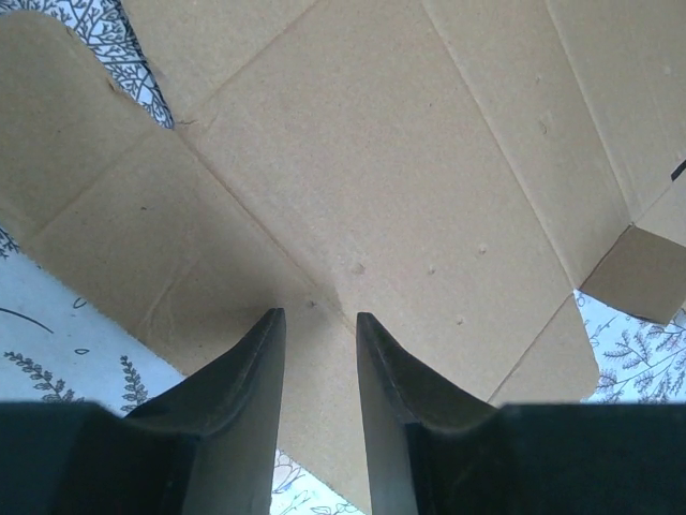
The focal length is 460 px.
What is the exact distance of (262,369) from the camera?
0.096m

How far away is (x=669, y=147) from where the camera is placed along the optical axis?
0.775 feet

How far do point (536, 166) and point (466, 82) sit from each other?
5.1 cm

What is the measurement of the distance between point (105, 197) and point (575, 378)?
23.0 centimetres

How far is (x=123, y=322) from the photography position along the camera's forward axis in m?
0.129

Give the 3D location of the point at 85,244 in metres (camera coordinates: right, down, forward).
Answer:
(-0.069, -0.004, 0.121)

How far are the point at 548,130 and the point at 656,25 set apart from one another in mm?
80

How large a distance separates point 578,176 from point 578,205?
13 mm

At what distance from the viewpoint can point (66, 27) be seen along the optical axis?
110mm

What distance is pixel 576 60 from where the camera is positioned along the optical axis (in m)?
0.194

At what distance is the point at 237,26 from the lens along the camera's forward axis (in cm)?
12.9

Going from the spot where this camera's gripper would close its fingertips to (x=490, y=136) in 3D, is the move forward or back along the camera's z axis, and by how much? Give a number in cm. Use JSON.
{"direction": "forward", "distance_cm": 3.1}

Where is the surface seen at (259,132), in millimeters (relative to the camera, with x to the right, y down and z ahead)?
(-25, -37, 137)

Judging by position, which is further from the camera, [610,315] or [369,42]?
[610,315]

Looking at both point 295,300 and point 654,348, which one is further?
point 654,348

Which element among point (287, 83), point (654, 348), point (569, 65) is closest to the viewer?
point (287, 83)

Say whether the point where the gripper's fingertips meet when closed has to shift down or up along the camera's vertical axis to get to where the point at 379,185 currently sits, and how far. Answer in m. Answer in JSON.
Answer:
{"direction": "up", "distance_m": 0.045}

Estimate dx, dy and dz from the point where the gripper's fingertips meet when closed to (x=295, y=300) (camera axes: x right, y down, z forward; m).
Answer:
(-0.009, -0.006, 0.005)

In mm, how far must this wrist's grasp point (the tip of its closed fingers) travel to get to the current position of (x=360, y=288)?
23

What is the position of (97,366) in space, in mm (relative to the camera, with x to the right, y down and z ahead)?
(-70, 31, 128)

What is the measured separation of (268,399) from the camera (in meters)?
0.100

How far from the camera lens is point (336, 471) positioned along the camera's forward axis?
17.6cm

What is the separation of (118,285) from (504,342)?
6.30 inches

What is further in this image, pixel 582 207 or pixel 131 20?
pixel 582 207

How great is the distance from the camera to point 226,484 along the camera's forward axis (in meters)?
0.061

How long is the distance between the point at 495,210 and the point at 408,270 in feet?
0.153

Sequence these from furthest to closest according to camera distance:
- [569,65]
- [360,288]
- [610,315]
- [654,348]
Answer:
1. [654,348]
2. [610,315]
3. [569,65]
4. [360,288]
